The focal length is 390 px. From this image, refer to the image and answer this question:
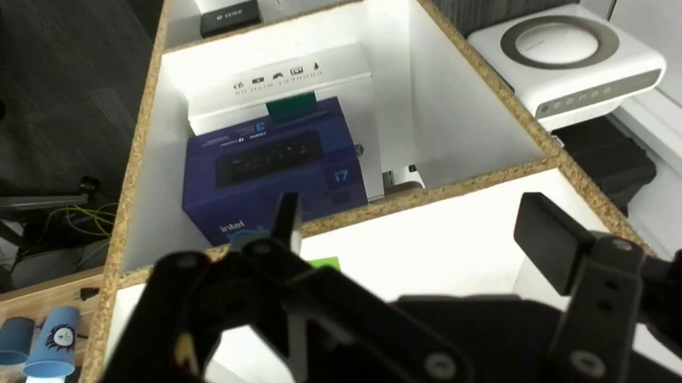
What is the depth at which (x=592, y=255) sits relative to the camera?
0.367 ft

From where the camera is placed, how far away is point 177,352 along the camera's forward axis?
7.6 centimetres

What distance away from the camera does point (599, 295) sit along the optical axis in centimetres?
8.8

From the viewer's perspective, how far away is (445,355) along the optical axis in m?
0.068

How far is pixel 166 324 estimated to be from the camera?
0.083 m

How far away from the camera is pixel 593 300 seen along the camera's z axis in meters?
0.086

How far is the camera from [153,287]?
9.4 centimetres

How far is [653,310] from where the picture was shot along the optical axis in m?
0.115

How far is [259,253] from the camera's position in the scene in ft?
0.359

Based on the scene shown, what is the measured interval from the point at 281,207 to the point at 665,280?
118 mm

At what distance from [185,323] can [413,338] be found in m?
0.048

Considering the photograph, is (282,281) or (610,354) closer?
(610,354)

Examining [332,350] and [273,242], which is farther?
[273,242]

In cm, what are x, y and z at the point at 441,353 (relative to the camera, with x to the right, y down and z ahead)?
(1.7, 2.8, 6.8)

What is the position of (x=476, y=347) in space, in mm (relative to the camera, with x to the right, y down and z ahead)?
(28, 32, 80)

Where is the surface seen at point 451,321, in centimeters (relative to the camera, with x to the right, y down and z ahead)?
(2.4, 2.9, 8.7)

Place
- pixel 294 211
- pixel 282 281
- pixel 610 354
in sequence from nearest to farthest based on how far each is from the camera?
pixel 610 354 < pixel 282 281 < pixel 294 211

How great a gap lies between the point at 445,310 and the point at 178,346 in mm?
58

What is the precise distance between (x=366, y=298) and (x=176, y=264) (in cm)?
5.1

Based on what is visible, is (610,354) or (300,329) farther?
(300,329)

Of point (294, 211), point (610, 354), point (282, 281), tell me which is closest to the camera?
point (610, 354)
